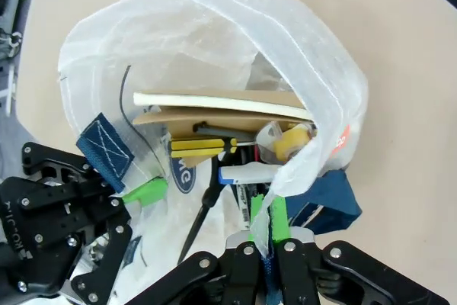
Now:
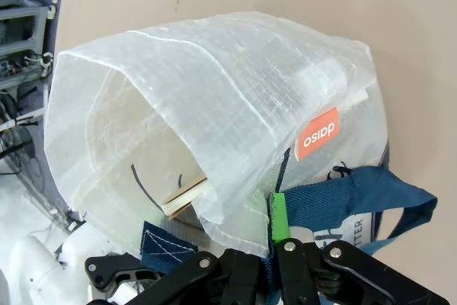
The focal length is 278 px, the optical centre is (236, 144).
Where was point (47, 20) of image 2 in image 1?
[20, 0]
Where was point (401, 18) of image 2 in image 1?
[366, 13]
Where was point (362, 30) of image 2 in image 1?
[328, 21]
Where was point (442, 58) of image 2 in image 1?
[404, 53]
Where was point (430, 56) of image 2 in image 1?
[392, 50]
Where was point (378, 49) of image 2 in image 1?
[341, 41]
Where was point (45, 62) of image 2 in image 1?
[13, 41]
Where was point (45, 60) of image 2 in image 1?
[13, 40]
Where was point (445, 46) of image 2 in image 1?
[408, 42]
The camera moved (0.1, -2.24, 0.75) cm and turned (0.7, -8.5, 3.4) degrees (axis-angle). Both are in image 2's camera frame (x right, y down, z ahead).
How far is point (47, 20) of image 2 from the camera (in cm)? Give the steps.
Same point in image 1: (20, 0)
Lens distortion: too large to triangulate
Estimated depth ≈ 210.8 cm
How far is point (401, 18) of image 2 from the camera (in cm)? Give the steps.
Same point in image 1: (366, 13)
Lens distortion: too large to triangulate
Estimated depth ≈ 26.5 cm
